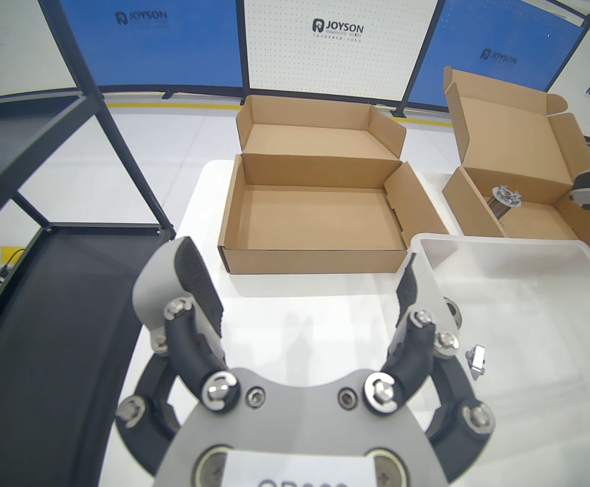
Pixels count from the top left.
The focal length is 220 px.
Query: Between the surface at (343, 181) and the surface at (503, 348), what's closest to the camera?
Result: surface at (503, 348)
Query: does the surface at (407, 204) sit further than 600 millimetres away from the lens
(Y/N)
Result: N
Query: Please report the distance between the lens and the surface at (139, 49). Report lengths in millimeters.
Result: 1419
